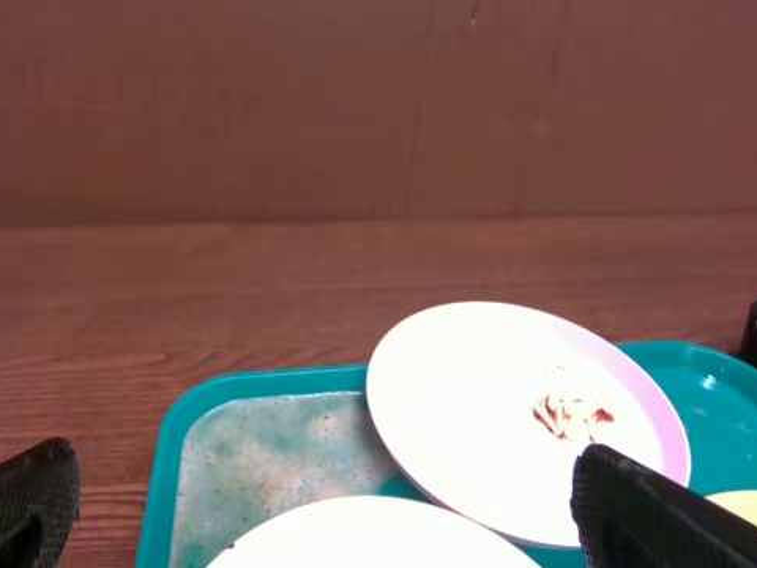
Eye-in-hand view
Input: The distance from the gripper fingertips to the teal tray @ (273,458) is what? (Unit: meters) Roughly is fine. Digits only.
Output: 0.22
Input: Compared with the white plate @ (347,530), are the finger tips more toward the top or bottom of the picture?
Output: top
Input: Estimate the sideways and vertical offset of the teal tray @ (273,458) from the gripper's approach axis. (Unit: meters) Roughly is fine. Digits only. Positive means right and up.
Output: -0.03, -0.15
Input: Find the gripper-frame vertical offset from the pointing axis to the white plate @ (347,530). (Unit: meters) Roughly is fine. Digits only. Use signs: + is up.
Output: -0.11
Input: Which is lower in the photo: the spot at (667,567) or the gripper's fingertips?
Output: the spot at (667,567)
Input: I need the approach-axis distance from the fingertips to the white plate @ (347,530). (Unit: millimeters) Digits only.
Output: 74
